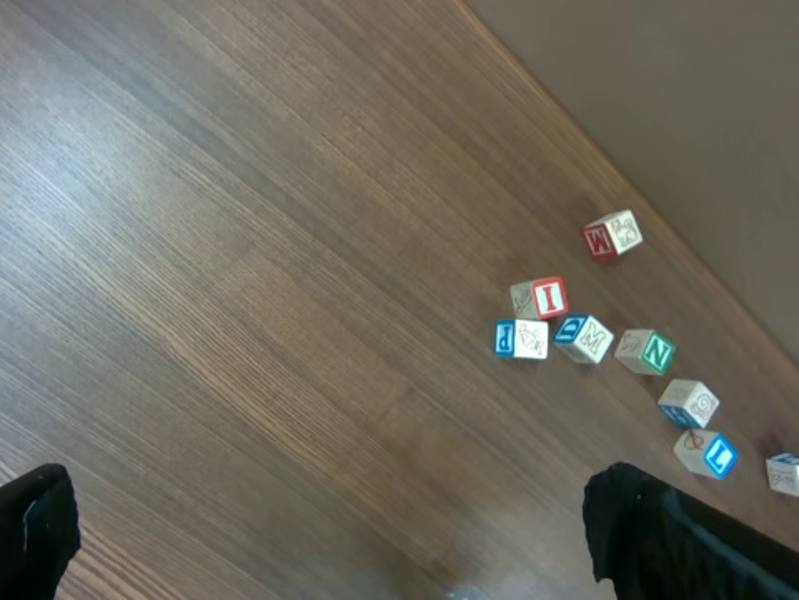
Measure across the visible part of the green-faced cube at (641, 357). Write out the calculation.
Real size ≈ 4.1 cm
Edge pixels: (634, 373), (654, 332)
Apparent size = √((654 − 634)² + (373 − 332)²) = 46 px
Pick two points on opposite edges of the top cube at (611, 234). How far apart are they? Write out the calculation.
Real size ≈ 3.4 cm
Edge pixels: (605, 218), (620, 254)
Apparent size = √((620 − 605)² + (254 − 218)²) = 39 px
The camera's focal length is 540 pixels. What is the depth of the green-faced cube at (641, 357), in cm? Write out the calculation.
Distance = focal length × real size ÷ apparent size = 540 × 4.1 ÷ 46 = 48.1 cm
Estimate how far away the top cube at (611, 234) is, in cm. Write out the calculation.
Distance = focal length × real size ÷ apparent size = 540 × 3.4 ÷ 39 = 47.1 cm
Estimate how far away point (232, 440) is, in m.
0.392
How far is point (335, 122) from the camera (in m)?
0.434
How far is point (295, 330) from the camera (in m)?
0.411
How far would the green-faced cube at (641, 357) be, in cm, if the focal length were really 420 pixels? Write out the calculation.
Distance = focal length × real size ÷ apparent size = 420 × 4.1 ÷ 46 = 37.4 cm
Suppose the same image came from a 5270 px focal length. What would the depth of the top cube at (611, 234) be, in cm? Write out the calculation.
Distance = focal length × real size ÷ apparent size = 5270 × 3.4 ÷ 39 = 459.4 cm
